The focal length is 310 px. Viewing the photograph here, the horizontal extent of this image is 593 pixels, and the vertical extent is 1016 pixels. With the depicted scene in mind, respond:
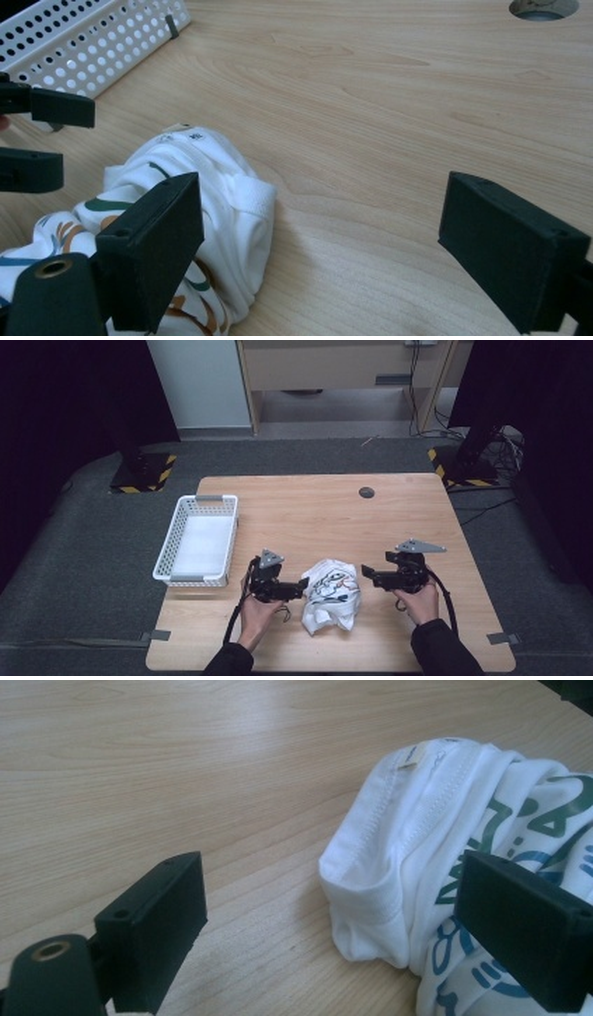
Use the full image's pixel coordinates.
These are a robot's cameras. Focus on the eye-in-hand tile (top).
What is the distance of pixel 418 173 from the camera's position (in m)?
0.197

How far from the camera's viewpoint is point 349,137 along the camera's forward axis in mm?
229

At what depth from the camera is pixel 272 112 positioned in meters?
0.270

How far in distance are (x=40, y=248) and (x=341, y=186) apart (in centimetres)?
16.0

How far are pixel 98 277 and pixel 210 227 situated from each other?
68 millimetres

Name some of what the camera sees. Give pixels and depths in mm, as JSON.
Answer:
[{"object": "shirt", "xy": [211, 189], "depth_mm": 144}]

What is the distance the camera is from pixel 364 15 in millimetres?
334

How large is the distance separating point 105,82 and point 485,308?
426mm

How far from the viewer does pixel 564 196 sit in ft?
0.544

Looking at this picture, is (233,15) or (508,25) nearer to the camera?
(508,25)

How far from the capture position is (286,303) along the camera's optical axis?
16.8cm

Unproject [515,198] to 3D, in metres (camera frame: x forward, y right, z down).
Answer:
(0.077, 0.056, 0.008)

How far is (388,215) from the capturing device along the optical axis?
0.607ft

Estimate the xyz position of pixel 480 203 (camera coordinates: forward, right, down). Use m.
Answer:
(0.080, 0.049, 0.009)

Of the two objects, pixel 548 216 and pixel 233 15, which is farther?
pixel 233 15

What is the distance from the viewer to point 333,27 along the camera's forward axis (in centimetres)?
33.3

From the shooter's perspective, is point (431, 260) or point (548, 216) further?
point (431, 260)

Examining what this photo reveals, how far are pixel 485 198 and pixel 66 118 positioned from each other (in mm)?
283
